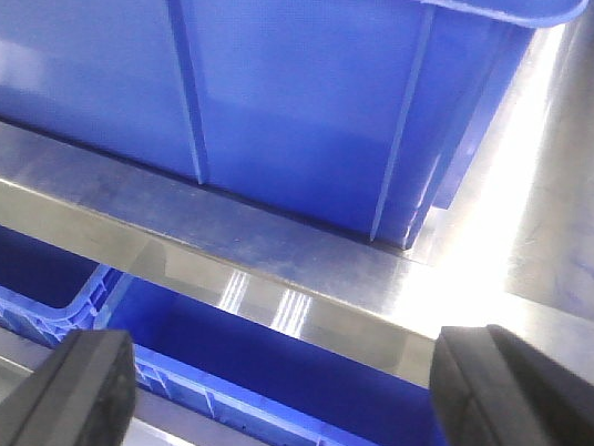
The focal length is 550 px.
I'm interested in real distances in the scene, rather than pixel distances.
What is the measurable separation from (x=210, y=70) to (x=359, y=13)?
0.257 feet

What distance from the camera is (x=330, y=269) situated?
0.28m

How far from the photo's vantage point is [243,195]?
30.8 cm

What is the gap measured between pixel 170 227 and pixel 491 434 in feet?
0.73

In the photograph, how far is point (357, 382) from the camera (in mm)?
733

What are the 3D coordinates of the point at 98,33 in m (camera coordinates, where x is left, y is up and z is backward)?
(0.093, 0.089, -0.256)

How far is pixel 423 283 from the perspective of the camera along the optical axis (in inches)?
10.76

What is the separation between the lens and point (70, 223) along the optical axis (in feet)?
1.02

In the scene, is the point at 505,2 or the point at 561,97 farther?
the point at 561,97

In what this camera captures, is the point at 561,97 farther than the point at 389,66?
Yes

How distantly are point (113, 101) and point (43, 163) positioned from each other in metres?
0.06

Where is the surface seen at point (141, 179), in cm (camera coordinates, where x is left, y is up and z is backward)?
(8.7, 2.4, -30.4)

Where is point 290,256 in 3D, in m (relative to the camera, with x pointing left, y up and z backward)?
(0.003, -0.017, -0.279)

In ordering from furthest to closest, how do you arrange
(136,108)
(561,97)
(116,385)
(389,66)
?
(561,97) > (136,108) > (389,66) > (116,385)

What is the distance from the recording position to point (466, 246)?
303 millimetres

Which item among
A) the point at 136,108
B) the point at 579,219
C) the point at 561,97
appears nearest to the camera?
the point at 136,108

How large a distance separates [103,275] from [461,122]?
53.0cm

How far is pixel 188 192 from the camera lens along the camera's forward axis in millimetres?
300

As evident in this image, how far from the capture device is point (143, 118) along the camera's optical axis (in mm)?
290

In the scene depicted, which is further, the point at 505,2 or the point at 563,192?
the point at 563,192

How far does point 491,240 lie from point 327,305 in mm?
104

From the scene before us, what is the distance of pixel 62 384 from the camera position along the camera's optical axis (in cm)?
9.2

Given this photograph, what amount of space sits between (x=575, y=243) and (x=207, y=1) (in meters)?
0.23
